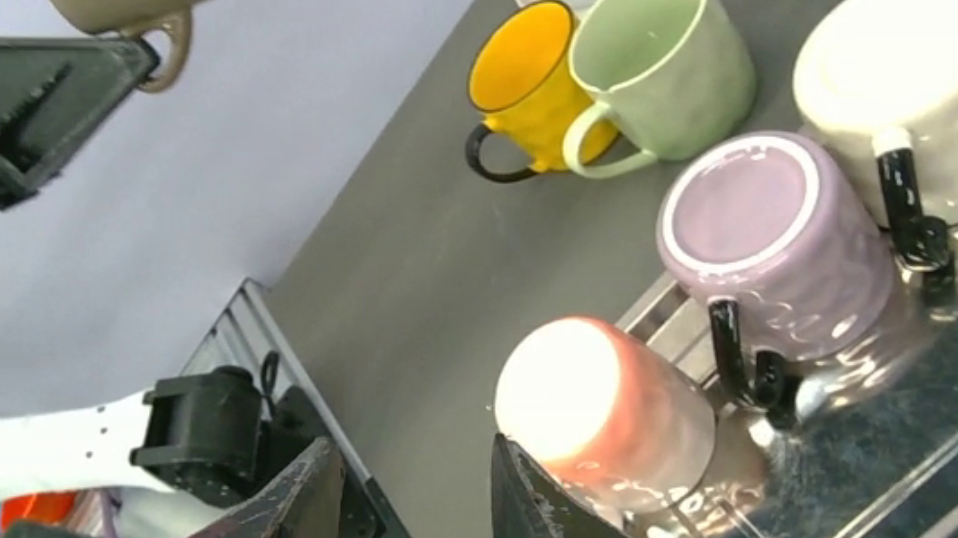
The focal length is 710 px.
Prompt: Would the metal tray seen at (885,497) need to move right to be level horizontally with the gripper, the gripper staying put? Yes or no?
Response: no

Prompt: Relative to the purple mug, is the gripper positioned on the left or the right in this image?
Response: left

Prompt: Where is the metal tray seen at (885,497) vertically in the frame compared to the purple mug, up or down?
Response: down

